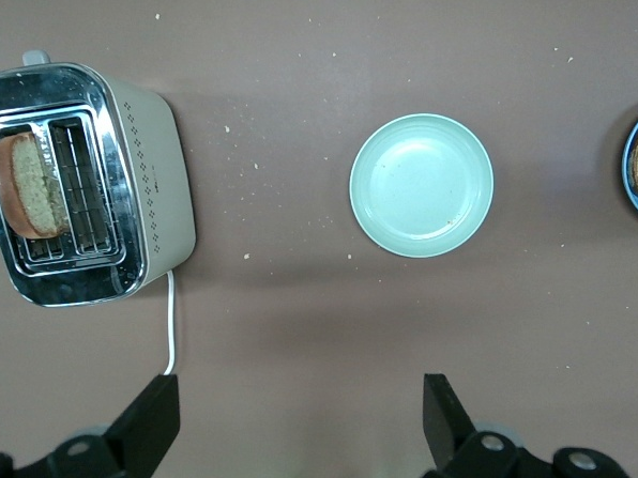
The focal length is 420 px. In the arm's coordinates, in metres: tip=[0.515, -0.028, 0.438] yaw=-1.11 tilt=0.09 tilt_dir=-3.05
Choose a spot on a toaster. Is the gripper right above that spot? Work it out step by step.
Toaster: at (105, 133)
Spot straight below the gripper: (332, 215)
Error right in the image ≈ -0.219 m
Error up in the image ≈ 0.113 m
Image right, in the arm's axes = (cos(yaw), sin(yaw)) = (cos(-1.11), sin(-1.11)) = (0.445, -0.896)
Image up, in the arm's axes = (-sin(yaw), cos(yaw)) = (0.896, 0.445)
Move = error right * image right + error up * image up = -0.219 * (0.445, -0.896) + 0.113 * (0.896, 0.445) = (0.004, 0.247) m
New position = tip + move = (0.515, -0.028) + (0.004, 0.247) = (0.519, 0.219) m
Distance to move = sqrt(0.004^2 + 0.247^2) = 0.247 m
Lined up (within 0.02 m)? 0.247 >= 0.02, so no
